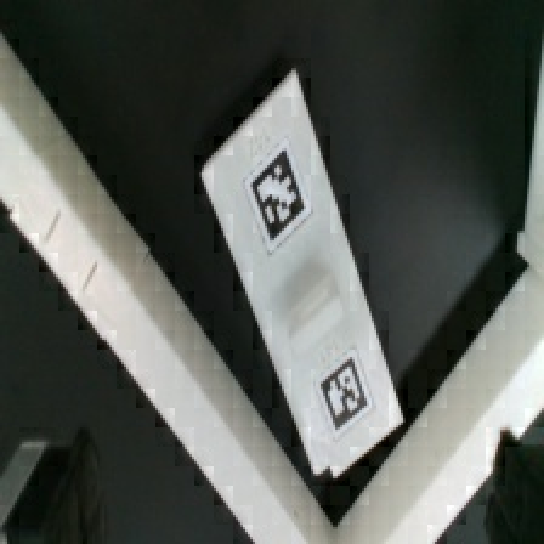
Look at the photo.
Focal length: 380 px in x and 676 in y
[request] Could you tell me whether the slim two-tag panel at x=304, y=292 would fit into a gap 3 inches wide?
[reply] Yes
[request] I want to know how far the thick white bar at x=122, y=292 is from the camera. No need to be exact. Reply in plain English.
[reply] Its depth is about 7 inches.
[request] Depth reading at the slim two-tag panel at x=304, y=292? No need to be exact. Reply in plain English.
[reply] Somewhere near 8 inches.
